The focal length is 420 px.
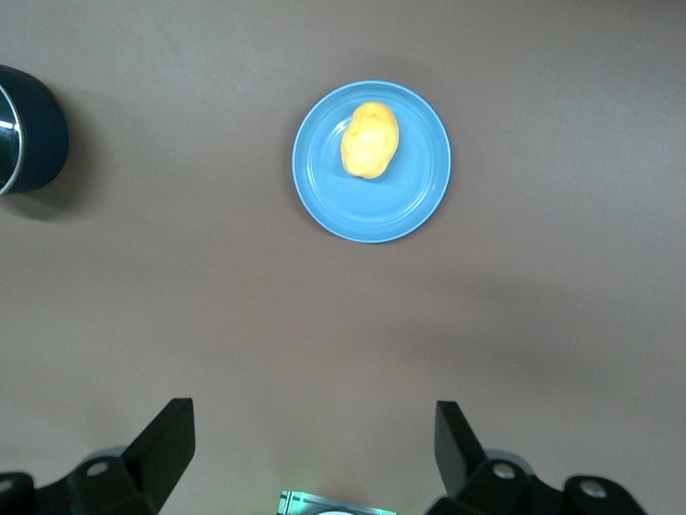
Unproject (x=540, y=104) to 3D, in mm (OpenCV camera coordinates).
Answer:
(246, -195, 519)

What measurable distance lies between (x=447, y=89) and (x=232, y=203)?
31.7cm

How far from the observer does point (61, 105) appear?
0.542 m

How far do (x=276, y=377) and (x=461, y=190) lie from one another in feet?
1.244

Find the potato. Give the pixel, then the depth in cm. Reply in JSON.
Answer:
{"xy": [370, 141], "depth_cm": 48.4}

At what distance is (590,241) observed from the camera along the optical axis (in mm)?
557

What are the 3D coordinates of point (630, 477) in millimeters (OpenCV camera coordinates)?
(444, 340, 640)

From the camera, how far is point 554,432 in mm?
627

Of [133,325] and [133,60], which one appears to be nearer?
[133,60]

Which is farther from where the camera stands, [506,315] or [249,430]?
[249,430]

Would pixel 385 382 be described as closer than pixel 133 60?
No

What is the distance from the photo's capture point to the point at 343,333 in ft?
1.974

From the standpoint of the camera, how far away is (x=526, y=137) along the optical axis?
1.736 ft

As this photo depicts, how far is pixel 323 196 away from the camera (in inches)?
21.51

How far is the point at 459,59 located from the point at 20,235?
0.645m

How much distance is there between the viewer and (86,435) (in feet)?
2.169

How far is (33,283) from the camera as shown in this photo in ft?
1.977

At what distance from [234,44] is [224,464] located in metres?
0.619
